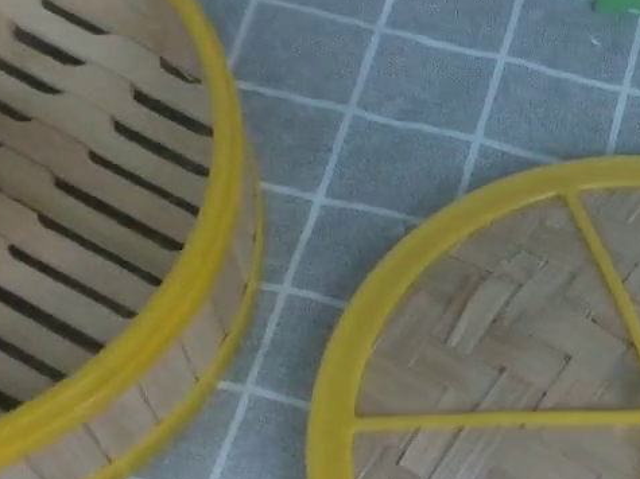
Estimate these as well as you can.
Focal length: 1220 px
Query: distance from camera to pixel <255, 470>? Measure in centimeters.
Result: 40.3
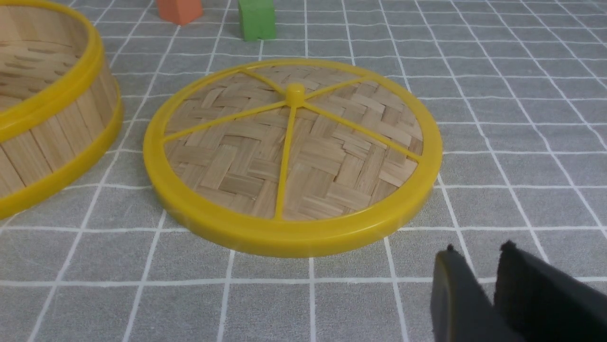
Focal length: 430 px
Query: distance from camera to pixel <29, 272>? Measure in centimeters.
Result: 26.4
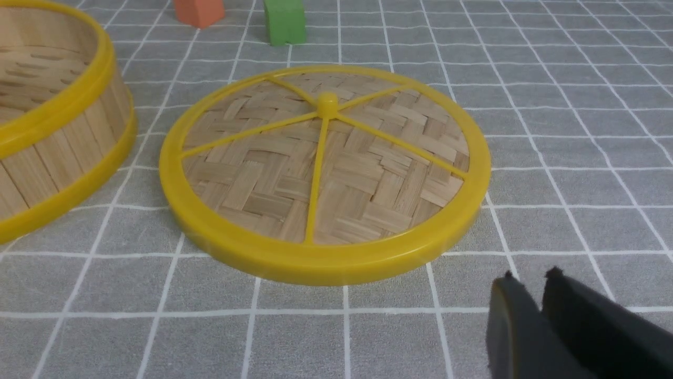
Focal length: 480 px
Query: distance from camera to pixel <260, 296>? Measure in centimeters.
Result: 26.6
